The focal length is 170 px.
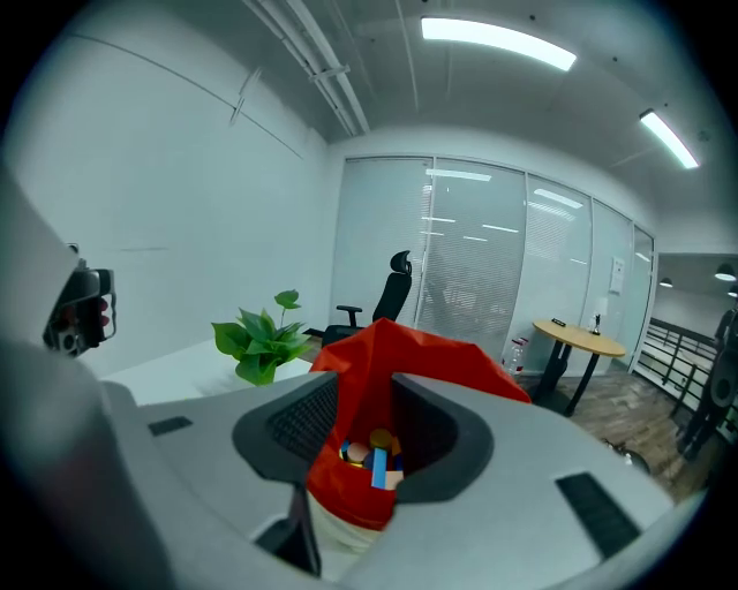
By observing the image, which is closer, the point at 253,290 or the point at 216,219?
the point at 216,219

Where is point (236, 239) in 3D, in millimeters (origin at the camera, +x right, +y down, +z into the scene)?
(-996, -382, 1120)

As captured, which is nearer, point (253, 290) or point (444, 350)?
point (444, 350)

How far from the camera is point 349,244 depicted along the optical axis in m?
2.05

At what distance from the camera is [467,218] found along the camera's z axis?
1641 millimetres

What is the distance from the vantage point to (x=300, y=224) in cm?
178.8

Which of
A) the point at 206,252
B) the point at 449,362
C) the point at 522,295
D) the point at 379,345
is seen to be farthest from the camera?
the point at 522,295

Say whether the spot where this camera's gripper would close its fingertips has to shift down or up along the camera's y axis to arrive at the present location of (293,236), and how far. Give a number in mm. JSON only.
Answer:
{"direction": "up", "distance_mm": 610}

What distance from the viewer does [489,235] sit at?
1591mm

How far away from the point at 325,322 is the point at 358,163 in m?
2.09

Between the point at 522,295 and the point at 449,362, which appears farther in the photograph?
the point at 522,295

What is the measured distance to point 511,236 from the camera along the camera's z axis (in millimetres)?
1513

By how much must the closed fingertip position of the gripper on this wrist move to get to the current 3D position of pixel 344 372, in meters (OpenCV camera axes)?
(-0.017, 0.033, 0.061)

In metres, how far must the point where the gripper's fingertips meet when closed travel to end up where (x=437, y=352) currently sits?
0.10

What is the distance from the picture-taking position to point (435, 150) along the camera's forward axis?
1.63m

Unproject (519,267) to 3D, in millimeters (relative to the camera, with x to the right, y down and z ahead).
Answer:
(1652, -229, 1523)

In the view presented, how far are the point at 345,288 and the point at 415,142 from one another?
200.2cm

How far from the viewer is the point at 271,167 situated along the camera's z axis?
4.128 ft

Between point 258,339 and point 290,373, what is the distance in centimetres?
17.6

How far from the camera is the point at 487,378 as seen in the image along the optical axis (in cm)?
12.4

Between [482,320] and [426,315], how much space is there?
25.62 inches

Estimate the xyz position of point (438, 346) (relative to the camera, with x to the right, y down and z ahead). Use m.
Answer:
(0.072, 0.058, 0.163)

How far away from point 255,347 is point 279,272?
1547 millimetres

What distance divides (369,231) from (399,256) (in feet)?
2.59

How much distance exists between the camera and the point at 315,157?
1.77m

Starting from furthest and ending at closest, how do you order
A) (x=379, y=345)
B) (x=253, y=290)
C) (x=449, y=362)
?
1. (x=253, y=290)
2. (x=379, y=345)
3. (x=449, y=362)

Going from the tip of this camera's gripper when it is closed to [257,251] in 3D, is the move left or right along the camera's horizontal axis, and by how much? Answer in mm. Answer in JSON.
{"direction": "left", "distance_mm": 932}
